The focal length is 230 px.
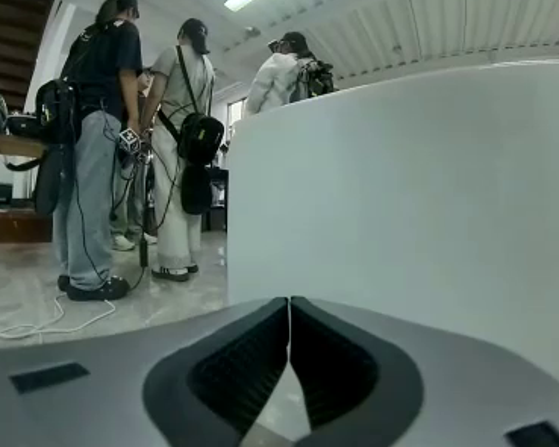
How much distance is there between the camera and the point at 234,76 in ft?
11.940

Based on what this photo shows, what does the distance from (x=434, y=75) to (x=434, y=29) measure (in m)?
3.982

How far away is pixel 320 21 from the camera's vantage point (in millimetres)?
2242

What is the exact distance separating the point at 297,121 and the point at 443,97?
0.186 m

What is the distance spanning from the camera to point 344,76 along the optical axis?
3927 mm

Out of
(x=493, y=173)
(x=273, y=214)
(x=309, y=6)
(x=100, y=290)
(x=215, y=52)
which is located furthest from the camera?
(x=215, y=52)

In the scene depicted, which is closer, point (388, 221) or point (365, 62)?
point (388, 221)

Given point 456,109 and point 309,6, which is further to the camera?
point 309,6

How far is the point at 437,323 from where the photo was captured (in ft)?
0.703

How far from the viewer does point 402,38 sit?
2580 mm

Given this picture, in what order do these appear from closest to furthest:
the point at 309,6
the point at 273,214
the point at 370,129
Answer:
1. the point at 370,129
2. the point at 273,214
3. the point at 309,6

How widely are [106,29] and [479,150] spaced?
4.860 ft

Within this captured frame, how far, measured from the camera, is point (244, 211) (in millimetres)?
375

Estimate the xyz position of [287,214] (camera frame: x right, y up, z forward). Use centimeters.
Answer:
(1.1, 1.3, 32.3)

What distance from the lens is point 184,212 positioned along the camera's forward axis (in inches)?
47.86

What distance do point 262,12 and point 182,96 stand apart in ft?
8.163

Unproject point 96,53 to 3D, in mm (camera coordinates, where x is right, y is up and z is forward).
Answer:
(-877, 750, 719)

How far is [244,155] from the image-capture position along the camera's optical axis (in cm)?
36.5

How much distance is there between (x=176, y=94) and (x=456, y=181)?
1368 mm

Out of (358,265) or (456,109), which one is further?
(358,265)

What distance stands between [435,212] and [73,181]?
1.170 m

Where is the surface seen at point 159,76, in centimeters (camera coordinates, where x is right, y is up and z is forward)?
(-69.5, 81.0, 104.9)

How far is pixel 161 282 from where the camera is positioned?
116.8 centimetres
